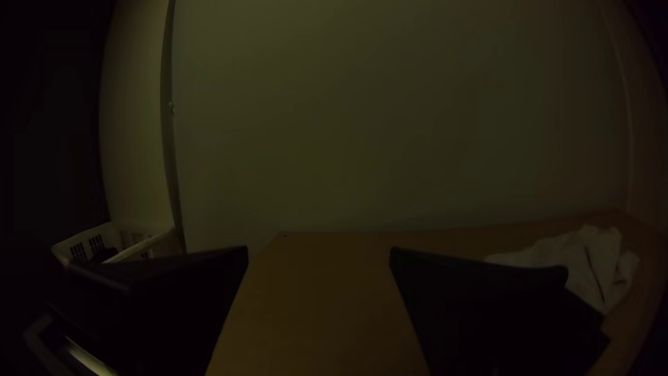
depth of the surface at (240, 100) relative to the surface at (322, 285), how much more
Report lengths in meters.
0.239
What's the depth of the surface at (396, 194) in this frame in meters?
0.555
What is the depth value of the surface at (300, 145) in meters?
0.580
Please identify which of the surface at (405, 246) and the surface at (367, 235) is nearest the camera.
surface at (405, 246)
